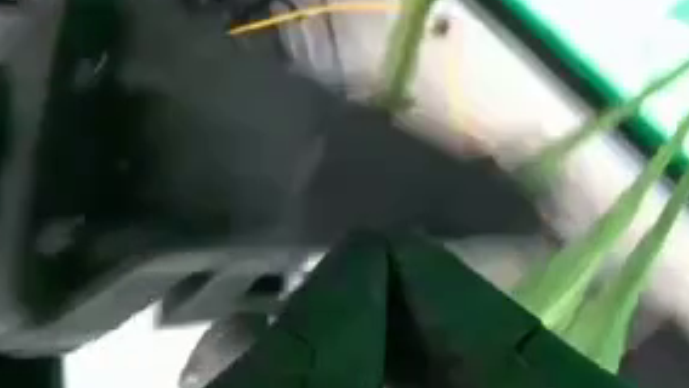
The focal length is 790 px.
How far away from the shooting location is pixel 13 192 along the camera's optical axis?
11.3 centimetres

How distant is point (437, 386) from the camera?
0.078m

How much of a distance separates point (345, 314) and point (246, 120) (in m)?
0.054

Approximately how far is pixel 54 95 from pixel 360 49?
4.192 meters

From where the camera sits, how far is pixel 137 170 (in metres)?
0.126

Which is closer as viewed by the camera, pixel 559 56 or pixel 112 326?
pixel 112 326

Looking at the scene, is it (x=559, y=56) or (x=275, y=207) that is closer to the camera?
(x=275, y=207)

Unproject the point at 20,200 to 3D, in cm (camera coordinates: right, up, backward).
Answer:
(-4.7, -0.1, -11.2)

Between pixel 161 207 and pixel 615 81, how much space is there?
1.624ft

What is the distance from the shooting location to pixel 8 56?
11.9 centimetres

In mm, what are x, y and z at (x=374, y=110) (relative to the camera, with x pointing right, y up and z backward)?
(4, 13, -119)

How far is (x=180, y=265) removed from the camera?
0.406 feet

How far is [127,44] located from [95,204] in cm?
2.6

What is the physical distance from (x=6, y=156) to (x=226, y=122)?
0.033 meters

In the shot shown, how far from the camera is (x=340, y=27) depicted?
4237 mm

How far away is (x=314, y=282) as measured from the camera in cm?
8.2

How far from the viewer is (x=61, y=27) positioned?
113 mm

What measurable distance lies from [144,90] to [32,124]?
0.064 ft

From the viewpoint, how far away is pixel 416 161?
0.119 m

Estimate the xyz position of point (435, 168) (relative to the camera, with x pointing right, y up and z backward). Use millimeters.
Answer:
(13, 4, -119)
